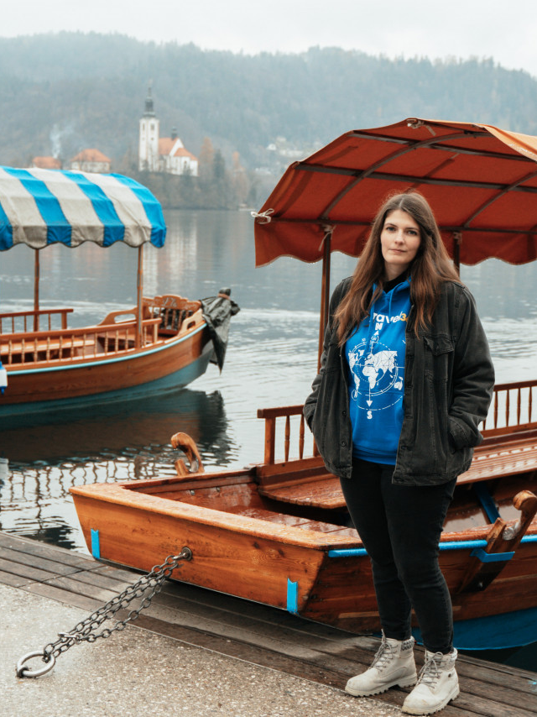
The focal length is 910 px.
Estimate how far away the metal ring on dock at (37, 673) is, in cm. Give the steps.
Edges: (16, 664), (54, 664)
Physical size ≈ 17.2 cm
Size in the image = 54 - 16 = 38 px
Depth = focal length · physical size / size in the image = 910 · 17.2 / 38 = 411.9 cm
